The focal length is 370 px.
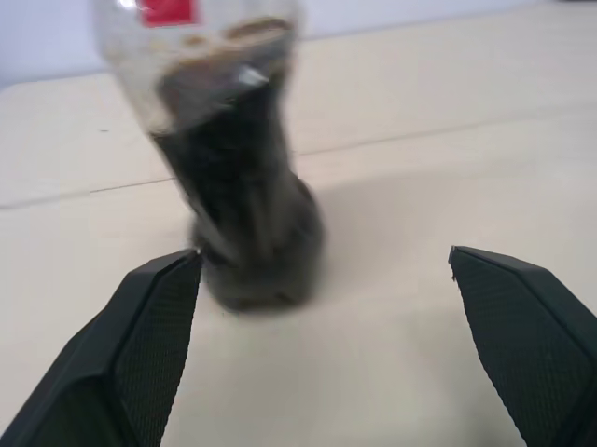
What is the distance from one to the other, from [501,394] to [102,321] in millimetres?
82

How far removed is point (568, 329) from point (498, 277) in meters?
0.019

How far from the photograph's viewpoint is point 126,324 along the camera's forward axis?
0.204 feet

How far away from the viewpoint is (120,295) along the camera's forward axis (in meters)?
0.069

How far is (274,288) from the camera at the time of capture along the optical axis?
13.8 cm

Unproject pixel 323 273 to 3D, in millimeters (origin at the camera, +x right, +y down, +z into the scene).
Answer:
(11, 21, 160)

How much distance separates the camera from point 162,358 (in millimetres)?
72

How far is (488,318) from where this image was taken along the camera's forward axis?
84mm

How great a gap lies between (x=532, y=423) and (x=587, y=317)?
0.077ft

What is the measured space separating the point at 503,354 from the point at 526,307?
1.4 cm

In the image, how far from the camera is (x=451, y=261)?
10.2cm

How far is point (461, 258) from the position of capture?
9.7cm

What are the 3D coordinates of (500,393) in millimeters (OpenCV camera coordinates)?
(44, 37, 79)

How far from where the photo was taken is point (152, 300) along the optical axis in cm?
6.9

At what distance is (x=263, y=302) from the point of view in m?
0.148

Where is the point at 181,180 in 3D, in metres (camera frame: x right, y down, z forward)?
(-0.034, -0.013, 0.107)
